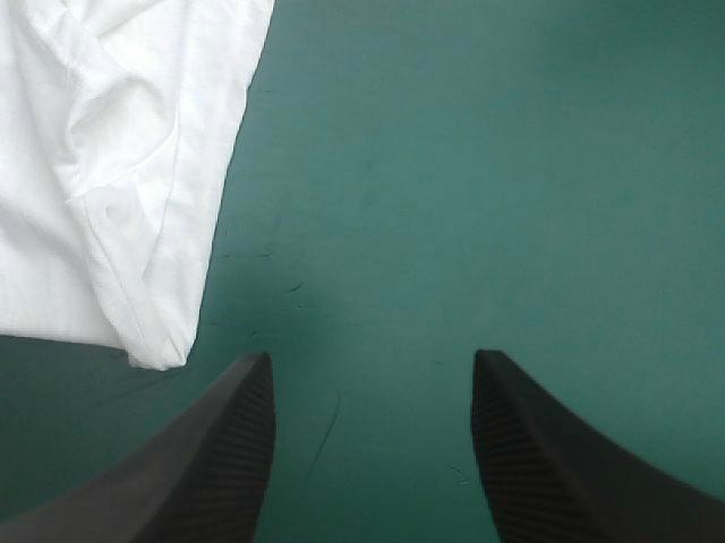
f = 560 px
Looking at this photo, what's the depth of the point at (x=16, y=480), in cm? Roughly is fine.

About 26 cm.

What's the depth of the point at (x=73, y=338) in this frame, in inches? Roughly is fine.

Estimated at 10 in.

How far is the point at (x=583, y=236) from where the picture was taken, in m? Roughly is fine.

It's 0.33 m away.

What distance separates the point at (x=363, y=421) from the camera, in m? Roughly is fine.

The point at (x=363, y=421) sits about 0.30 m away.

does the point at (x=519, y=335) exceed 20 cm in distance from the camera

yes

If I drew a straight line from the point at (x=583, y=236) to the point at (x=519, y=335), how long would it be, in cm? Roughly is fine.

approx 7 cm

